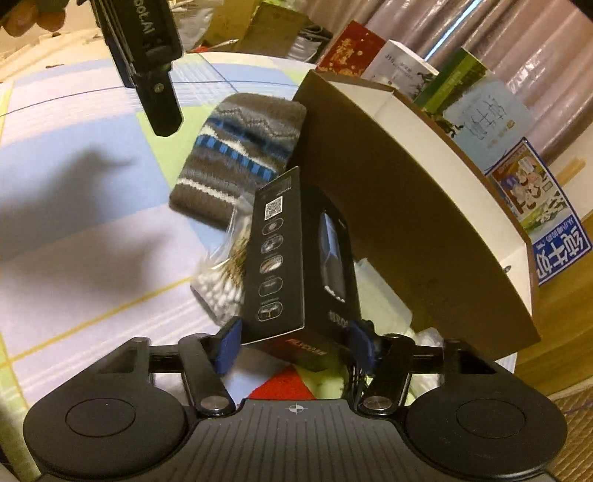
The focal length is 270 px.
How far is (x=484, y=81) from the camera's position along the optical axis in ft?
1.152

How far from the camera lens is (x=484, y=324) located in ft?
0.689

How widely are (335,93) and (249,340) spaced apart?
8.28 inches

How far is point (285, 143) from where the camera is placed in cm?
23.7

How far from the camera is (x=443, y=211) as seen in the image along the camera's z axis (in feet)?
0.656

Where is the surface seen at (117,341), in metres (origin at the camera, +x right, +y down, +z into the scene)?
(-0.110, 0.052, 0.140)

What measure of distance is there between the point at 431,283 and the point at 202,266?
0.197 m

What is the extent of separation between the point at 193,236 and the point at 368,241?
0.522 feet

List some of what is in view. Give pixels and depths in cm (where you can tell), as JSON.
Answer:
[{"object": "blue milk carton", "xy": [560, 259]}, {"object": "black product carton", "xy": [296, 259], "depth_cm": 13.9}]

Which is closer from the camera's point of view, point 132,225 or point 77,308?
point 77,308

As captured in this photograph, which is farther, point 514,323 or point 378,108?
point 378,108

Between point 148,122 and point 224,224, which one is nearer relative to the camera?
point 224,224

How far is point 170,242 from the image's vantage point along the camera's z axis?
194 mm

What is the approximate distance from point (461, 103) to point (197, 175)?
502 millimetres

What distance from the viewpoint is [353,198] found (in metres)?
0.252

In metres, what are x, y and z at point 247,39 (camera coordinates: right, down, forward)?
(-0.207, -0.925, 0.909)

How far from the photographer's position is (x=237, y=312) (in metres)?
0.172

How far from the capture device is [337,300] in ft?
0.479
